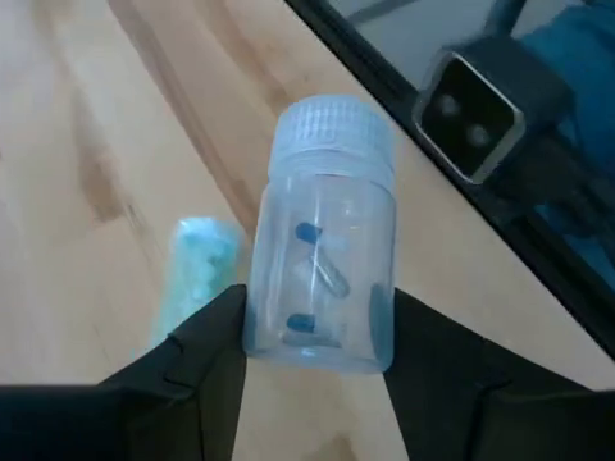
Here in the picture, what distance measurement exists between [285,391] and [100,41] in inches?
8.86

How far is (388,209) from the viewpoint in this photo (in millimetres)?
96

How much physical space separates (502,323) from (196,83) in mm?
192

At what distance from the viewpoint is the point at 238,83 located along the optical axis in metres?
0.227

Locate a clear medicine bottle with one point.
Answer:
(324,256)

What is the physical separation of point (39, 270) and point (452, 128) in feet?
0.611

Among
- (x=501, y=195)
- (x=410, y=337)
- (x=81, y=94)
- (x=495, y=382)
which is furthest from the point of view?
(x=81, y=94)

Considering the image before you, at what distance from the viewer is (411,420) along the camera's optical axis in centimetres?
8.4

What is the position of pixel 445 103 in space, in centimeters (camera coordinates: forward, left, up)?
(16.4, -5.3, 4.9)

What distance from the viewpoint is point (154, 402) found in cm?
4.0

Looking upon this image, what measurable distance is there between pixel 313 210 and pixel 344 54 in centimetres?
17.8

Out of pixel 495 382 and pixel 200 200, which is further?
pixel 200 200

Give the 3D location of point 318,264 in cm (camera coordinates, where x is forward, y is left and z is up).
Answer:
(8.6, -0.2, -0.7)

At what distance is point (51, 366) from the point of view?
0.160 meters

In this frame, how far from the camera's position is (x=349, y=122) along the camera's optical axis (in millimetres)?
100

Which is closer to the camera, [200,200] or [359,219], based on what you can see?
[359,219]

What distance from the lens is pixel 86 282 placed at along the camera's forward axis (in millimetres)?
176

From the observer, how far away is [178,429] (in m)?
0.048
